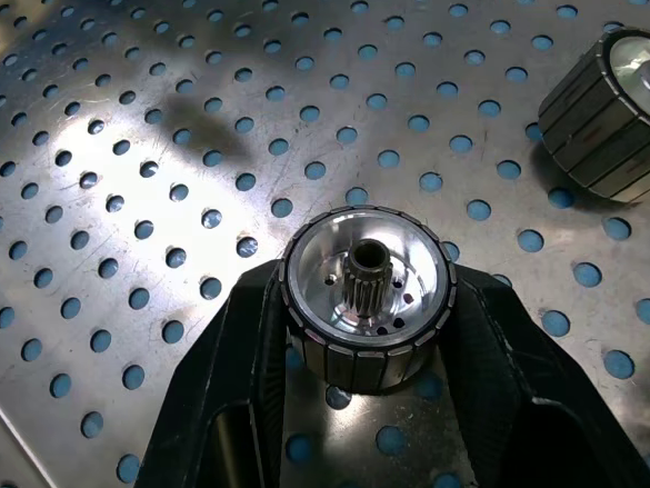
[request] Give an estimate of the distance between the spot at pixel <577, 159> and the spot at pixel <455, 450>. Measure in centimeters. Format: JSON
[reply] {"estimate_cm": 7.5}
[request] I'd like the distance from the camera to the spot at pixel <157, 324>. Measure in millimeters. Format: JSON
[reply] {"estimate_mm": 118}
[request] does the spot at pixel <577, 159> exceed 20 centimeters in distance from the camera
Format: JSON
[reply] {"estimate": false}
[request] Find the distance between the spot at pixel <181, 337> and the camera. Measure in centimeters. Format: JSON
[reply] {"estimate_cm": 11.6}
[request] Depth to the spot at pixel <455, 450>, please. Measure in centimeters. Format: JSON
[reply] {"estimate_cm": 9.9}
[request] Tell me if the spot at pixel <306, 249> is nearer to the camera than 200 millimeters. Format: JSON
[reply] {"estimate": true}
